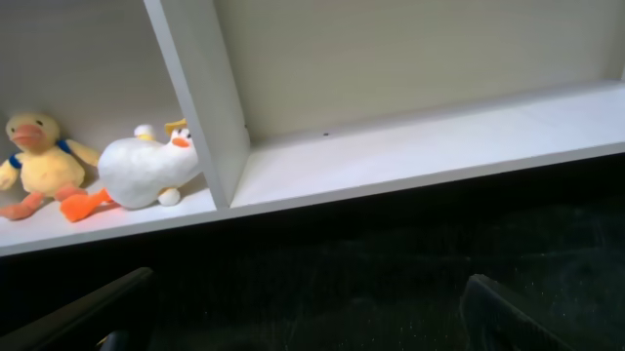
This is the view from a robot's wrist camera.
Prompt: Sweeping your eyes across this photo in one direction, from which side, left or right, should you start so that the divider @ (200, 97) is seen before the yellow duck @ (40, 160)?
Response: right

Prompt: Which side edge of the image, right or left, would the yellow duck @ (40, 160) reach first if pushed sideways along the shortest route out?
Response: left

Prompt: If the divider @ (200, 97) must leave the photo by the nearest side, which way does it travel, left or right?
Response: left

Prompt: Starting a slow upward pan at the bottom of the picture, which would a viewer see before the other: the yellow duck @ (40, 160) or the divider @ (200, 97)?
Response: the yellow duck

